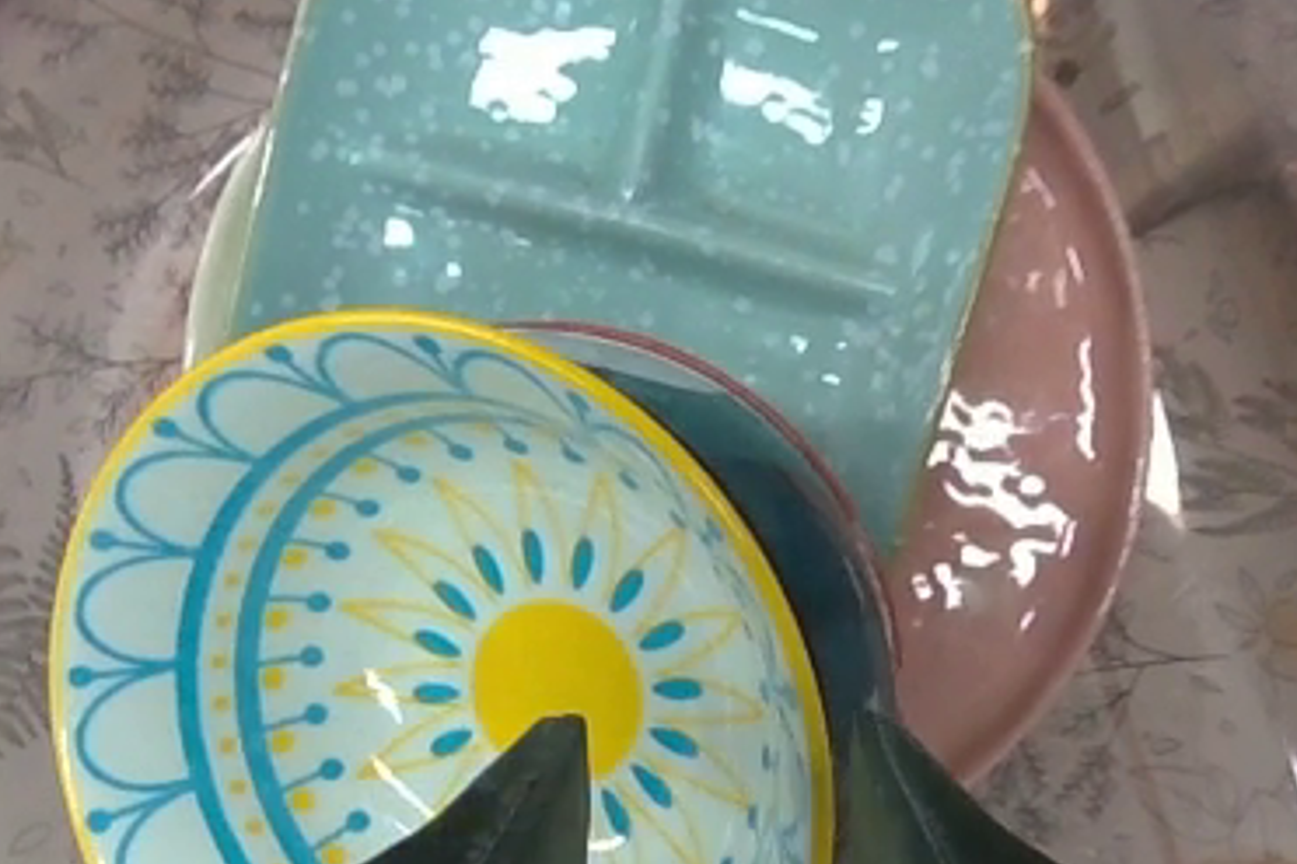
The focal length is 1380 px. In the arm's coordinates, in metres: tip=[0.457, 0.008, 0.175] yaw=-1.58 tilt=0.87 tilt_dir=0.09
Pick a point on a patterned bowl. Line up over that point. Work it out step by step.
Patterned bowl: at (389, 540)
Spot straight below the gripper: (766, 700)
Gap right in the image: about -0.062 m
Gap up in the image: about 0.023 m
Image right, in the arm's axes = (cos(yaw), sin(yaw)) = (cos(-1.58), sin(-1.58)) = (-0.009, -1.000)
Image up, in the arm's axes = (-sin(yaw), cos(yaw)) = (1.000, -0.009)
Move = gap right * image right + gap up * image up = -0.062 * (-0.009, -1.000) + 0.023 * (1.000, -0.009) = (0.024, 0.062) m
Goal = tip + move = (0.457, 0.008) + (0.024, 0.062) = (0.481, 0.070) m
Distance to move = sqrt(0.024^2 + 0.062^2) = 0.066 m
Lined up before moving (within 0.02 m)? 0.066 >= 0.02, so no
